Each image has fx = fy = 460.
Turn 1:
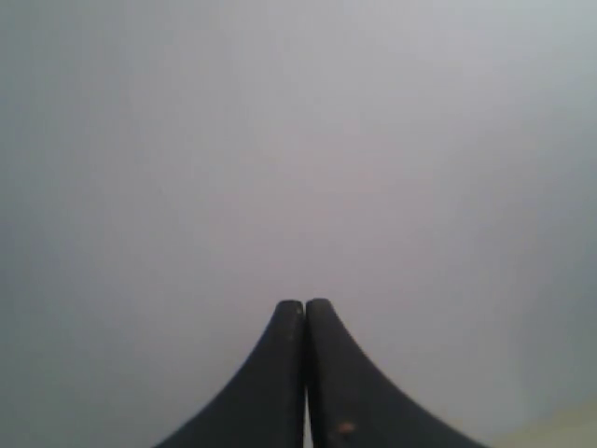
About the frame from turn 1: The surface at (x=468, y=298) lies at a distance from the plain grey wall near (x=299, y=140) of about 28.3 cm.
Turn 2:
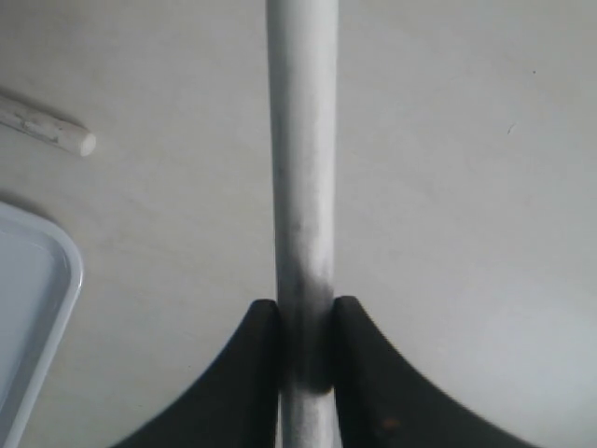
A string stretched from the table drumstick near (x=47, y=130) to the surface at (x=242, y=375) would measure 22.4 cm.
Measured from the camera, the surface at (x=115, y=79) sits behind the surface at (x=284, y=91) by 16.7 cm.
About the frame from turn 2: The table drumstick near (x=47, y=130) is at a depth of 25.2 cm.
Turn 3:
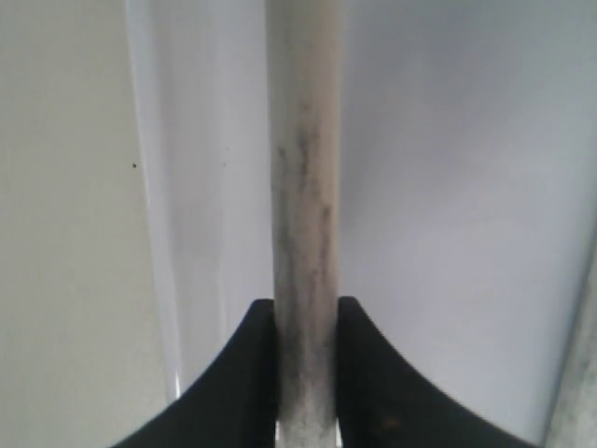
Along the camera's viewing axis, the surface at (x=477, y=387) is 15.0 cm out.
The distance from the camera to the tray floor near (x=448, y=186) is 13.1 cm.
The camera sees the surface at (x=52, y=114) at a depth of 14.0 cm.
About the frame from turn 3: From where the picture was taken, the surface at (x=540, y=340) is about 14.2 cm away.
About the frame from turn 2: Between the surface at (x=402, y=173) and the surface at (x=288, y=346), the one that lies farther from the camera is the surface at (x=402, y=173).
